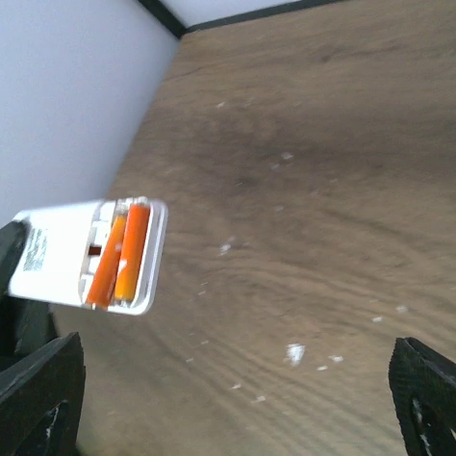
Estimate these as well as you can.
[request] Looking at the image, how far left or right of the fingertips is the orange battery located at 138,217?
[reply] Close to 5.1 cm to the left.
